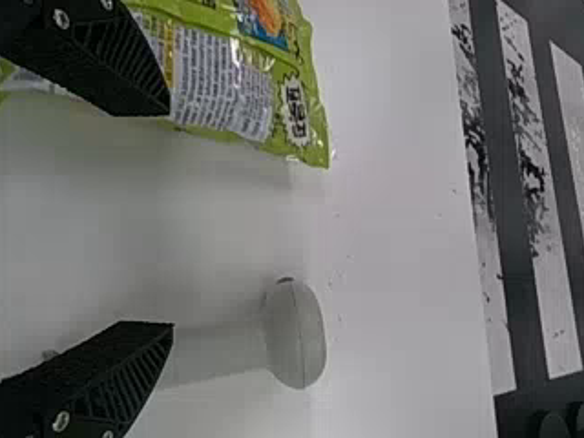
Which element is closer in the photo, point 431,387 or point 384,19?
point 431,387

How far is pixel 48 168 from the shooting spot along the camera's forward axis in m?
0.239

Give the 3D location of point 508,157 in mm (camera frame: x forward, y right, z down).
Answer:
(2073, 1174, -333)

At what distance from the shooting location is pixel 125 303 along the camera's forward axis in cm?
24.7

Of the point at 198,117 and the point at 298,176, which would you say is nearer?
the point at 198,117

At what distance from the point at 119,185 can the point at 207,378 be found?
0.452ft

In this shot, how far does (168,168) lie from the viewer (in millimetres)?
278

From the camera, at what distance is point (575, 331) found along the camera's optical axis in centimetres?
213.6

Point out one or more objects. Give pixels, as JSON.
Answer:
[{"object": "scanner", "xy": [292, 334]}]

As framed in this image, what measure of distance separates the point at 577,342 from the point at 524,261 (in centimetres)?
64.3

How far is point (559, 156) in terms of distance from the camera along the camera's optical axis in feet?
8.060

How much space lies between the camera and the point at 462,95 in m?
1.937

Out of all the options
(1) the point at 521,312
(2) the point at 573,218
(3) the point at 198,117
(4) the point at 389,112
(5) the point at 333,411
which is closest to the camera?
(3) the point at 198,117

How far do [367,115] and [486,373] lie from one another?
310 mm

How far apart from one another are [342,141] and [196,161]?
0.479 ft

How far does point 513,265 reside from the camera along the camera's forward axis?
6.232 ft

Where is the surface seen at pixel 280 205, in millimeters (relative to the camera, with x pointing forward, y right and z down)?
(321, -9, -11)

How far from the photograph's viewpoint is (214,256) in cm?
28.3
